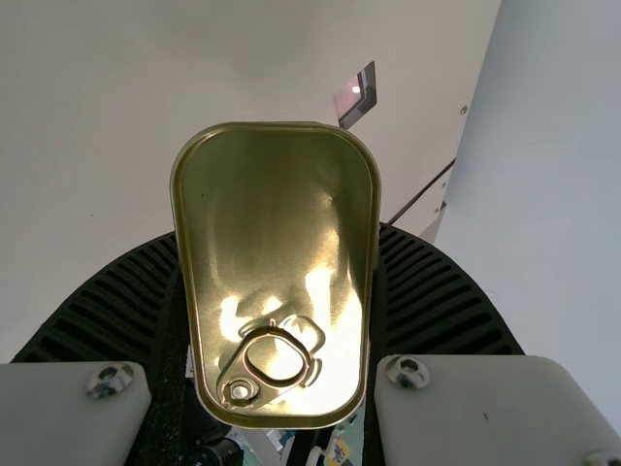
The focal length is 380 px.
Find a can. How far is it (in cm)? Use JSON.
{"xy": [277, 223], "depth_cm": 10.4}
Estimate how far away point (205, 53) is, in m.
0.22
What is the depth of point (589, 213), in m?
0.65
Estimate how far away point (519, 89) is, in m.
0.57
